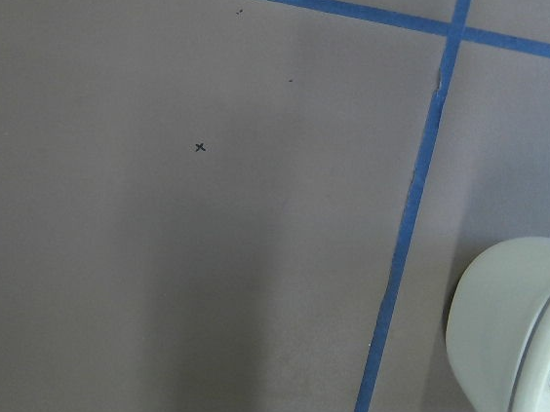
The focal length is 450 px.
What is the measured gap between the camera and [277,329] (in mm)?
350

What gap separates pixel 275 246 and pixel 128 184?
0.409ft

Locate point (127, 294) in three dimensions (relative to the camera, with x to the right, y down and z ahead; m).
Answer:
(-0.116, 0.070, 0.355)

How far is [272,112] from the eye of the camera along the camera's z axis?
0.34m

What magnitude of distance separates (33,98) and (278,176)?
0.20 metres

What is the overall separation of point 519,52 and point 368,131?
122 millimetres

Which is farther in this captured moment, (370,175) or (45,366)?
(45,366)

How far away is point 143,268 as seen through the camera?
1.158ft

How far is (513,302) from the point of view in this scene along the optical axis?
24.2cm

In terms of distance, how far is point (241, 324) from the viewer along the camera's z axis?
0.35 meters

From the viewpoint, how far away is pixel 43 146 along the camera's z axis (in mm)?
352

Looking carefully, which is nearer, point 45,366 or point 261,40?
point 261,40

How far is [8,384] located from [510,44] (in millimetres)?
470

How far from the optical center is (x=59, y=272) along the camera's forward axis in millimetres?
357

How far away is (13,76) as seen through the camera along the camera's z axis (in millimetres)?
350

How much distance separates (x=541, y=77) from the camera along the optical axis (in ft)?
1.08

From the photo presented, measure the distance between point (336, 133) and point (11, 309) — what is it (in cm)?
29.4

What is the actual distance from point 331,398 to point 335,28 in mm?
281

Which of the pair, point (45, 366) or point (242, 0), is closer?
point (242, 0)

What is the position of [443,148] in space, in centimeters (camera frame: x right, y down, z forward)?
(12.5, -4.3, 33.5)

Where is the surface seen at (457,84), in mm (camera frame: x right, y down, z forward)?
(134, -90, 332)
